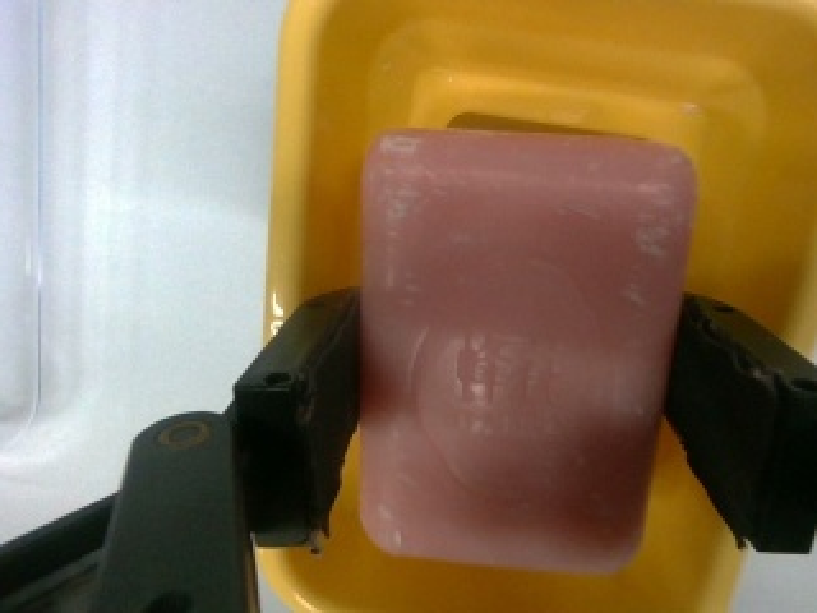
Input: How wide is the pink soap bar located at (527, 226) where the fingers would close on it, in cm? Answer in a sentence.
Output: The span of the pink soap bar located at (527, 226) from edge to edge is 4.4 cm.
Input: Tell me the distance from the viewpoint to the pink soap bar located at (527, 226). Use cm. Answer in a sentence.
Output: The z-distance from the camera to the pink soap bar located at (527, 226) is 7.2 cm.
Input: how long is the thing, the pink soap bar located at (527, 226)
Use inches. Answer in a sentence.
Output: The overall length of the pink soap bar located at (527, 226) works out to 2.5 in.
